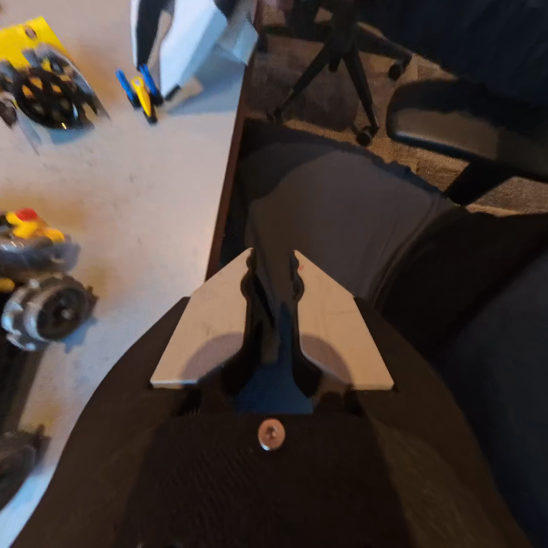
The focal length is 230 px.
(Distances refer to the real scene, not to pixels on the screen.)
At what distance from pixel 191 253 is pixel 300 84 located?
1005 millimetres

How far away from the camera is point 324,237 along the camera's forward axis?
0.265m

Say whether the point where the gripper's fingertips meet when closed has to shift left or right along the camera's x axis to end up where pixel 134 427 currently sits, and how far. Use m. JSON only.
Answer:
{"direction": "left", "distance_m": 0.033}

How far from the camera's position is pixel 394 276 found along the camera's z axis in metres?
0.248

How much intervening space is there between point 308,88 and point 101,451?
1278mm

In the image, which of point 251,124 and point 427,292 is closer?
point 427,292

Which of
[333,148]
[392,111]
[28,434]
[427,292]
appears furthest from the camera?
[333,148]

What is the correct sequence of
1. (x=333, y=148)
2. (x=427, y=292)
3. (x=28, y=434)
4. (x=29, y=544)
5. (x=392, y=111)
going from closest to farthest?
(x=29, y=544) < (x=28, y=434) < (x=427, y=292) < (x=392, y=111) < (x=333, y=148)

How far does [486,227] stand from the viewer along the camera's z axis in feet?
0.763

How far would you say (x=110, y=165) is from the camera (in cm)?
16.4

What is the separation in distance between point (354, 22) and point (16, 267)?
1087 millimetres

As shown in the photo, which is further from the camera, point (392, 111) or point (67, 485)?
point (392, 111)

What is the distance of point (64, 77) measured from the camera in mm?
157

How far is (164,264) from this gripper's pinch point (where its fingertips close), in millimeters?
73

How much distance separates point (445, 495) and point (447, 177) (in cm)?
125.2

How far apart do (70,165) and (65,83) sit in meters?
0.055

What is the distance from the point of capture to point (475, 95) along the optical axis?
0.813ft

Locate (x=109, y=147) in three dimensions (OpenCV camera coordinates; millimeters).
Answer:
(-119, -91, 166)

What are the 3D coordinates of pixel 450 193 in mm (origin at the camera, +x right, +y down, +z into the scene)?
(280, -128, 365)

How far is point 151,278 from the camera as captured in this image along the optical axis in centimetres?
15.1

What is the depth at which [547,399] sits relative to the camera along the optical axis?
0.130m

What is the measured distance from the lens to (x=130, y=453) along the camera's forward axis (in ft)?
0.154

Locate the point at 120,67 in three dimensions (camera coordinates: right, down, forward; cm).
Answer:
(-12.0, -16.1, 17.9)

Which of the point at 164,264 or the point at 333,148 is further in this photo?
the point at 333,148

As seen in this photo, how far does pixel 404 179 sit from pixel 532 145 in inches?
4.63

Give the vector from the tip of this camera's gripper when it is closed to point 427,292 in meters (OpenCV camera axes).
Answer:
(0.139, 0.032, 0.056)

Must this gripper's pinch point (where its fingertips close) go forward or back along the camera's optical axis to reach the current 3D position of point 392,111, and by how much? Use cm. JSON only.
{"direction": "forward", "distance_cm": 9.8}
